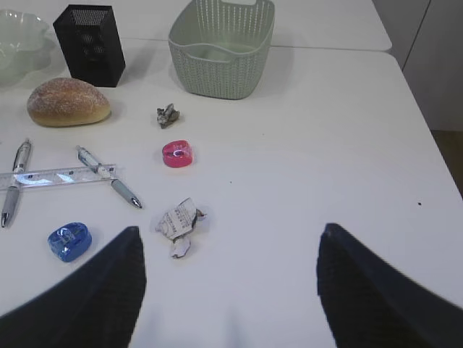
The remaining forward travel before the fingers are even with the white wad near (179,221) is 24 centimeters.
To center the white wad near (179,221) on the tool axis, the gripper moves 5 centimeters left and 16 centimeters down.
